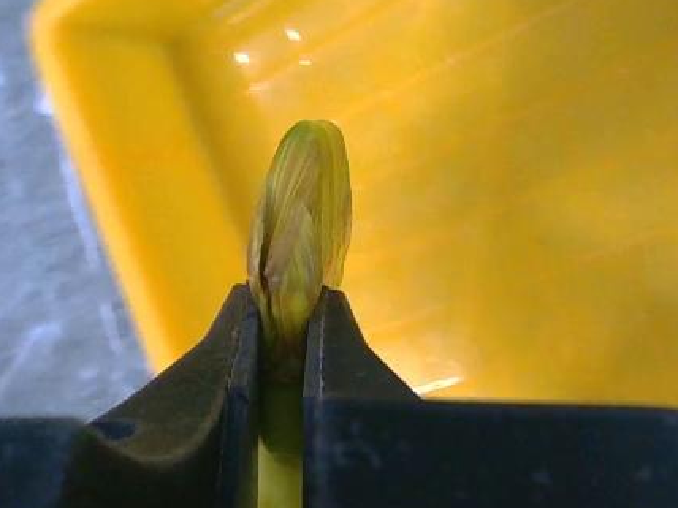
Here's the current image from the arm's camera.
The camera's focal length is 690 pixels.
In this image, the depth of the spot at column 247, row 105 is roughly 11.0 inches.
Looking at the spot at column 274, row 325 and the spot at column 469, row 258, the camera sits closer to the spot at column 274, row 325.
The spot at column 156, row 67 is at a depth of 10.9 inches.
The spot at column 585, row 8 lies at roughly 8.8 inches from the camera.
